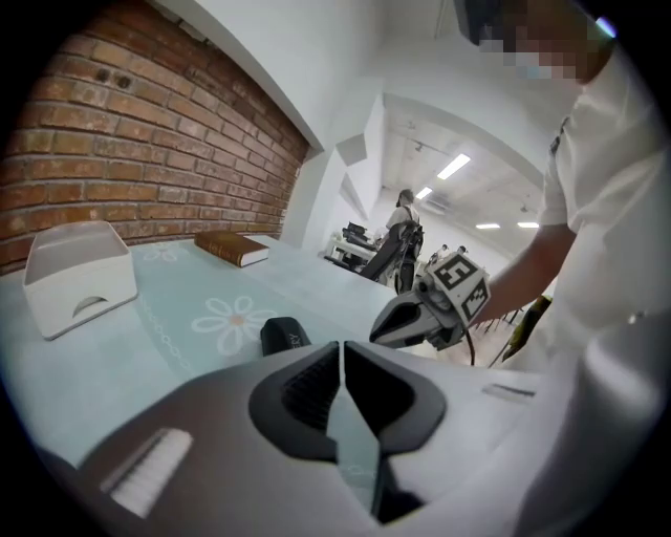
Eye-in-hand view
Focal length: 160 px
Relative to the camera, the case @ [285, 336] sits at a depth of 193 mm.
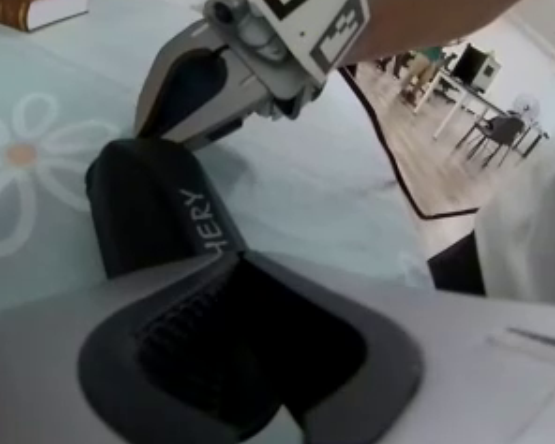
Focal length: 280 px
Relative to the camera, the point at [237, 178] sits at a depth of 239 mm.
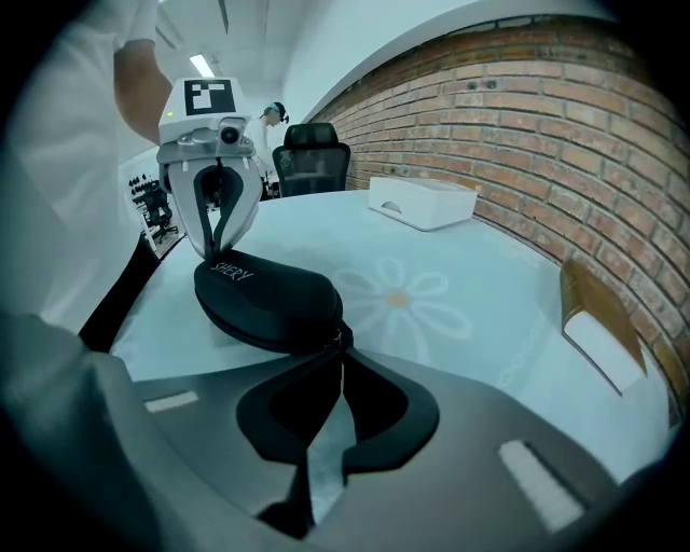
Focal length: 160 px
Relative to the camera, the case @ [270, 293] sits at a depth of 110 mm.
